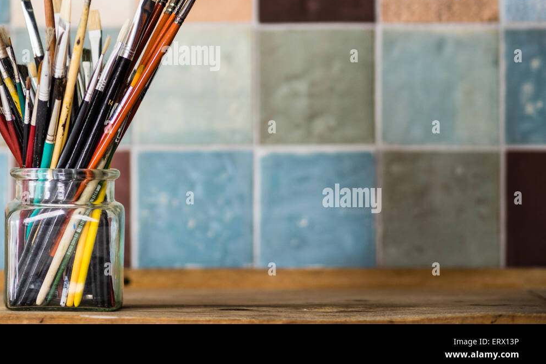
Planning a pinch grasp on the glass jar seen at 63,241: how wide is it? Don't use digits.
Eight centimetres.
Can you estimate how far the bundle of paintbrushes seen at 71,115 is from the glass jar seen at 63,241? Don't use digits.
Nine centimetres.
